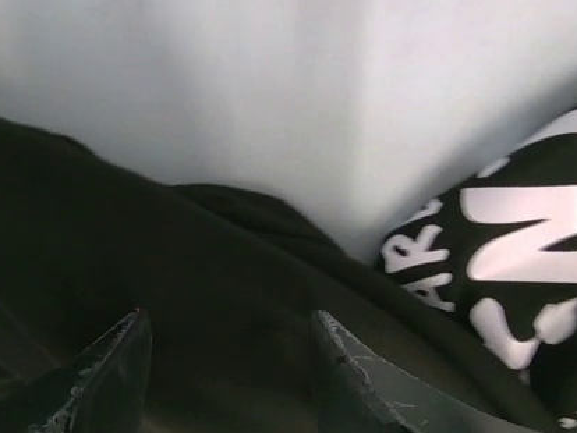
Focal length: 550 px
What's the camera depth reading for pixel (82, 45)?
158 mm

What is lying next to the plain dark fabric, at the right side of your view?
Black fabric with white lettering

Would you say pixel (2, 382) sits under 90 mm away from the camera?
no

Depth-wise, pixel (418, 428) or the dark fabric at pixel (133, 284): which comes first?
pixel (418, 428)

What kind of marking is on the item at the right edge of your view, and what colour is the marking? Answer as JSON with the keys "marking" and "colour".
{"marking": "lettering", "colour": "white"}

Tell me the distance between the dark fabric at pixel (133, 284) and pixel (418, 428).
99 mm

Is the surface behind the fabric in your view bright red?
No, the surface behind the fabric is a pale whitish grey.

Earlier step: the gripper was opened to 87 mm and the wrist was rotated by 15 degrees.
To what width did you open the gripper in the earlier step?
I opened the gripper to 87 mm.

